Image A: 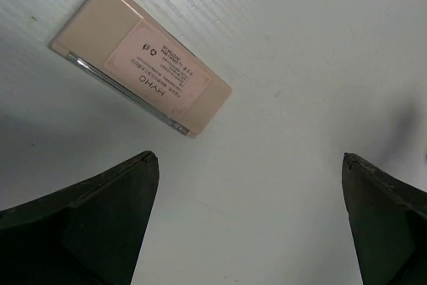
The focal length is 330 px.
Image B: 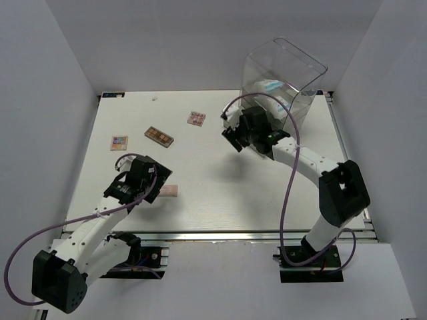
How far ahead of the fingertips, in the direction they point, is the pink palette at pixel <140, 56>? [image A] 6.9 cm
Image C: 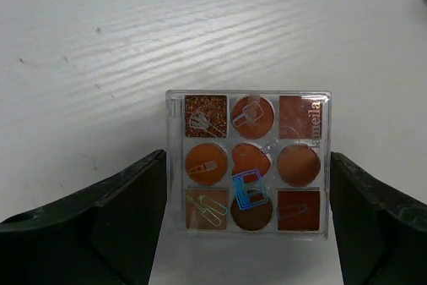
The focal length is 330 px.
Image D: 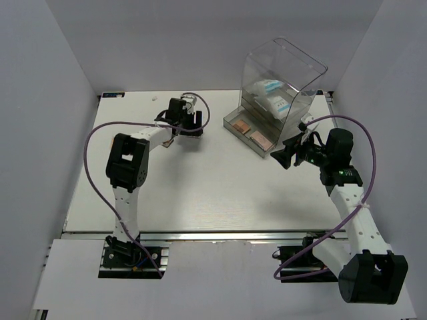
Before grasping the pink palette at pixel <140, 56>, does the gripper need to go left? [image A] yep
